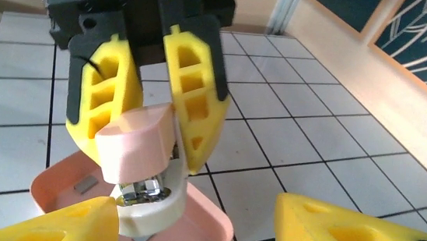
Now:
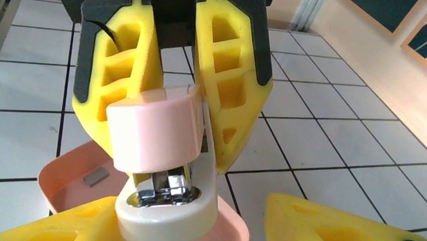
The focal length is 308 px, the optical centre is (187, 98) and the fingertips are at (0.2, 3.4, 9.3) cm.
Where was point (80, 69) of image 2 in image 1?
[71, 97]
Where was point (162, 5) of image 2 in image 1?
[137, 33]
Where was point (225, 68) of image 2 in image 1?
[190, 88]
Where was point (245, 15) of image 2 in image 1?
[205, 44]
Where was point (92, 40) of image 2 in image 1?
[79, 72]
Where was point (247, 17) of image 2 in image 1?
[207, 45]
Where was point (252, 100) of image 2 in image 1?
[214, 113]
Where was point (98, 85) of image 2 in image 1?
[87, 109]
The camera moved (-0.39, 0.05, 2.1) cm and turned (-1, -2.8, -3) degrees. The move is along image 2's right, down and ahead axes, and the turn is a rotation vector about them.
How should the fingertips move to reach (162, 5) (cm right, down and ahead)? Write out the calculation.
Match in image 1: (137, 33)
Lens distortion: too large to triangulate
Depth by eye ≈ 14.2 cm
Right of the camera = (x − centre x) × depth / focal length = (162 − 187) × 14.2 / 308 = -1.2 cm
Down from the camera = (y − centre y) × depth / focal length = (5 − 98) × 14.2 / 308 = -4.3 cm
From the fingertips = (right, down, depth) − fingertips = (-1.2, -4.3, 14.2) − (0.2, 3.4, 9.3) = (-1.4, -7.7, 4.9) cm
Would closing now pinch that exact spot? no
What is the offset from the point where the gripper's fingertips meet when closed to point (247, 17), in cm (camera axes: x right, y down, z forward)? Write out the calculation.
Match in image 1: (207, 45)
Lens distortion: too large to triangulate
Depth by eye ≈ 11.3 cm
Right of the camera = (x − centre x) × depth / focal length = (247 − 187) × 11.3 / 308 = 2.2 cm
Down from the camera = (y − centre y) × depth / focal length = (17 − 98) × 11.3 / 308 = -3.0 cm
From the fingertips = (right, down, depth) − fingertips = (2.2, -3.0, 11.3) − (0.2, 3.4, 9.3) = (2.0, -6.4, 2.0) cm
Would closing now pinch that exact spot? no
